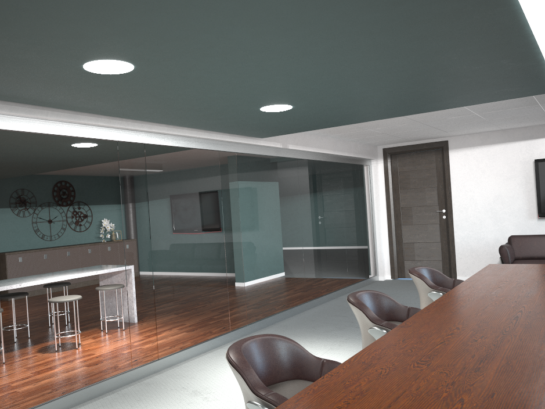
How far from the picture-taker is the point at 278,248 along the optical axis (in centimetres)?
590

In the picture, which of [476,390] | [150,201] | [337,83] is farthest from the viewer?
[150,201]

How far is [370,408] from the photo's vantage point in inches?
55.2

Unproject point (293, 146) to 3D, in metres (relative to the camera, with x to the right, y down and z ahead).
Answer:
(0.26, -0.69, 6.16)

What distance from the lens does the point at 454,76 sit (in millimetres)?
3302

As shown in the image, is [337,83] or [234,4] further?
[337,83]

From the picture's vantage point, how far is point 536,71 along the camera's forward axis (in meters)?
3.31

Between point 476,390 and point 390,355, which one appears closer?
point 476,390

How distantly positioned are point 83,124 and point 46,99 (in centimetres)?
56

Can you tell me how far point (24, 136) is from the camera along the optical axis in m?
4.40

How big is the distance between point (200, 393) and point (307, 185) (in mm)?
3479

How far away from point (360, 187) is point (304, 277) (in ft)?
7.32

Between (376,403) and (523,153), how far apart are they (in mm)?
6859

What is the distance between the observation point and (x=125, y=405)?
3475 millimetres

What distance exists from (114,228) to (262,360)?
9603mm

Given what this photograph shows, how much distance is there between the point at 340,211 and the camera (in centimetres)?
735

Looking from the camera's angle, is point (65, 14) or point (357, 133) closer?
point (65, 14)

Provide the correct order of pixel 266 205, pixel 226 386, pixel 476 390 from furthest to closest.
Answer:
pixel 266 205, pixel 226 386, pixel 476 390

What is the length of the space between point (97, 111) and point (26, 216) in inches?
269

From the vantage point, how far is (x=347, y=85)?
11.0ft

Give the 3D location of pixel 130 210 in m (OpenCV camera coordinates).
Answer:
(-1.13, 0.04, 4.08)

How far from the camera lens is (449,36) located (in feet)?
8.10

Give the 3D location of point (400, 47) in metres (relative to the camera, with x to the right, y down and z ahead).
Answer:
(0.64, -0.78, 2.60)
